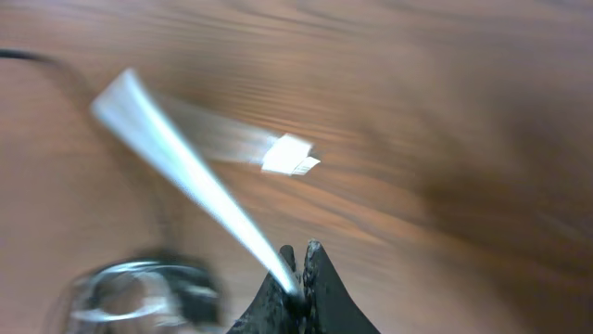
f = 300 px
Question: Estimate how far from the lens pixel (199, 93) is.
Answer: 330 mm

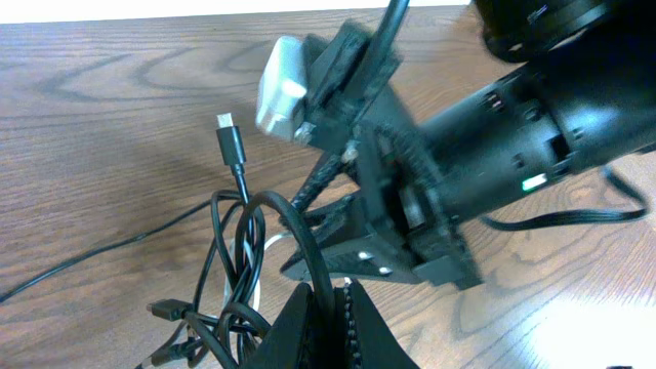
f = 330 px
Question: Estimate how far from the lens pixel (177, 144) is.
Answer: 394 mm

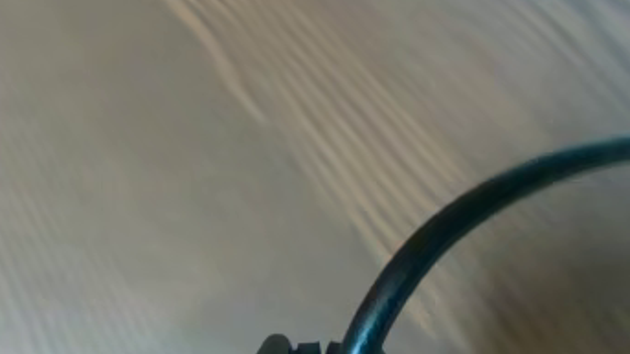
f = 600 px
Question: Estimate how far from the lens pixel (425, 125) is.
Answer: 374 mm

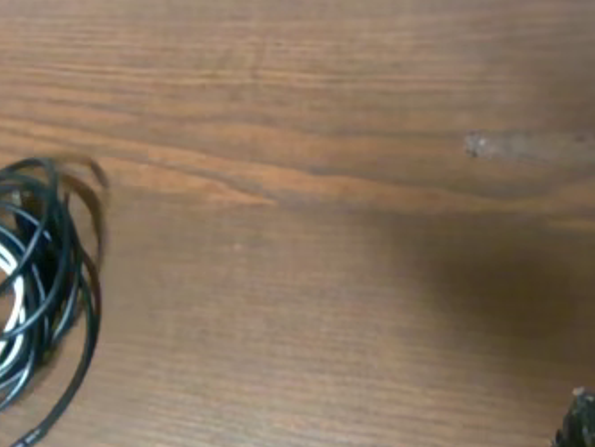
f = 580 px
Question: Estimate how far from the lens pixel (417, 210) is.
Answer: 315 mm

